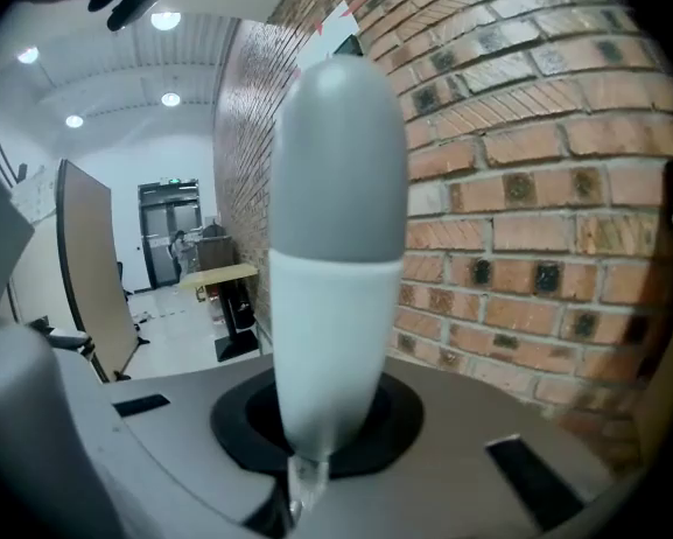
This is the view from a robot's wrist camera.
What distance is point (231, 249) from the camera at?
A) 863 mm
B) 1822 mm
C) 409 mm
B)
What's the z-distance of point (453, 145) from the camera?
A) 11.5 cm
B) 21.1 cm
B)
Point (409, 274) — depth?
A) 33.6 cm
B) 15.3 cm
A)
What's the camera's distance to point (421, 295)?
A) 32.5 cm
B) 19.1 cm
A)
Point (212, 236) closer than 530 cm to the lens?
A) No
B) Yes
B)
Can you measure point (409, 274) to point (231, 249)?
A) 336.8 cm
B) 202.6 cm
B)
